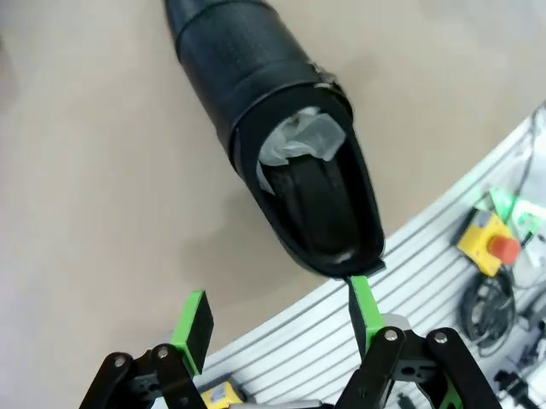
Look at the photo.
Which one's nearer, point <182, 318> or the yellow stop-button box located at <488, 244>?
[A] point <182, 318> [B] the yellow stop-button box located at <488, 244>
[A]

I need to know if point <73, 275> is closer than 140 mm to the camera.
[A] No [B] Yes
[A]

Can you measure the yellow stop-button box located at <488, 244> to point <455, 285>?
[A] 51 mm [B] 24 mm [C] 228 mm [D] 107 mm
[D]

